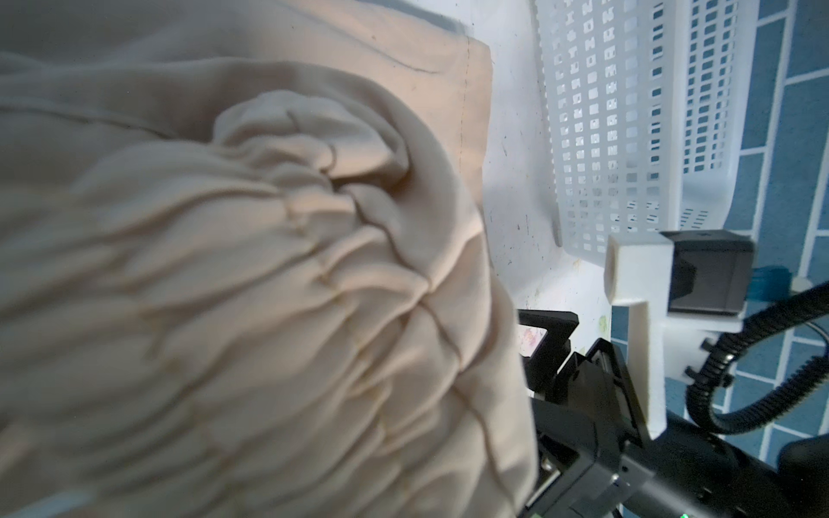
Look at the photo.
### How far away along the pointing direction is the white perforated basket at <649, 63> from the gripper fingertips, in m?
0.180

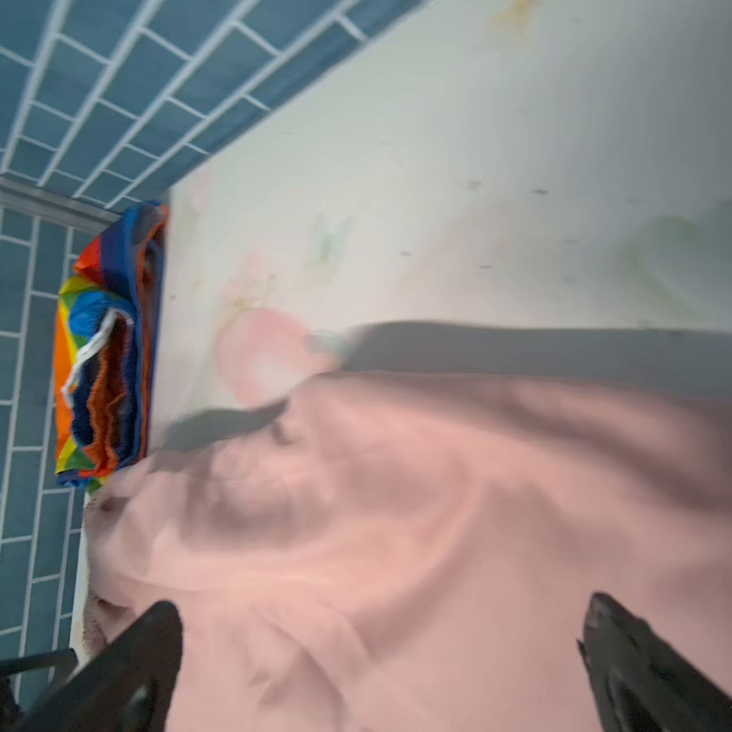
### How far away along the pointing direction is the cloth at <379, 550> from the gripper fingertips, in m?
0.074

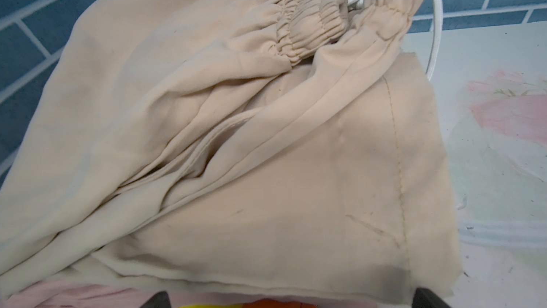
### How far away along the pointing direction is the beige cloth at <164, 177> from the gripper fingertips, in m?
0.058

